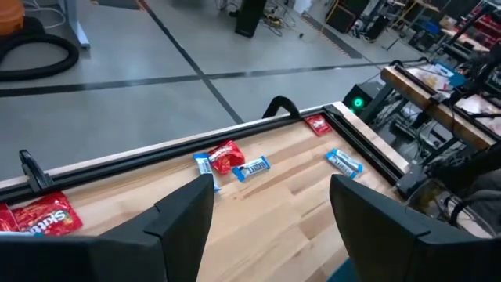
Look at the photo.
i need the depth for the black frame rail at x=42, y=183
Answer in a sentence.
Answer: The range from the camera to the black frame rail at x=42, y=183 is 36.4 centimetres.
Would the glossy red candy packet at x=227, y=157 remain out ahead of the end effector after it moves 20 centimetres forward?
Answer: Yes
What lateral offset separates the glossy red candy packet at x=227, y=157 from the gripper's fingertips? Answer in a sentence.
Answer: The left/right displacement of the glossy red candy packet at x=227, y=157 relative to the tool tip is 6.4 centimetres to the left.
